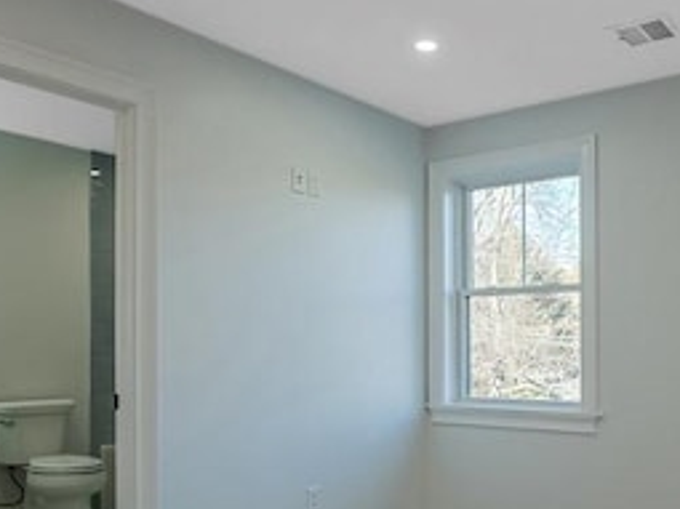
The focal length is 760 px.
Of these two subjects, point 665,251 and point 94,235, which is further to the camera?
point 94,235

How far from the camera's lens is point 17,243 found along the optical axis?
525 cm

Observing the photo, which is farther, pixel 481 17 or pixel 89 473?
pixel 89 473

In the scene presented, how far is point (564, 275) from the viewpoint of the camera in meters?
4.08

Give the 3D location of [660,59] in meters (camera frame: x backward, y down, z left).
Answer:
(-3.45, -0.87, -1.46)

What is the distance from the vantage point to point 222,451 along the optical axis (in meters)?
3.31

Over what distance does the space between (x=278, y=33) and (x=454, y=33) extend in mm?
722

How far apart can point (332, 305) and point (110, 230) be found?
2209 mm

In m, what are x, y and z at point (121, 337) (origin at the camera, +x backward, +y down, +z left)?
(-3.14, 0.35, 0.84)

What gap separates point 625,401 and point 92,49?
2.78 meters

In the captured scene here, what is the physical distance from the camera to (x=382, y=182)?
14.1 feet

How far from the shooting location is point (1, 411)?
4.83 meters

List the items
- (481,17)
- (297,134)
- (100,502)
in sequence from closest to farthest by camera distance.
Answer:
(481,17) → (297,134) → (100,502)

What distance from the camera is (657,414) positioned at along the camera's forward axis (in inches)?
138

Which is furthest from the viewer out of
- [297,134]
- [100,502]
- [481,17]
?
[100,502]

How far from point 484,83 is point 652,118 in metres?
0.84

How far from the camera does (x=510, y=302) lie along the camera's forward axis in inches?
169

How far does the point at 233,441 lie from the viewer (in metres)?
3.36

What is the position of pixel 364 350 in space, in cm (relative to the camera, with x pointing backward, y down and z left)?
(-407, 53, -14)

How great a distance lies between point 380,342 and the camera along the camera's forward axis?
4171mm

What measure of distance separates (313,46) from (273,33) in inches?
7.6

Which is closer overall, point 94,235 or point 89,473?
point 89,473

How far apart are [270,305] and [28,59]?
1.33m
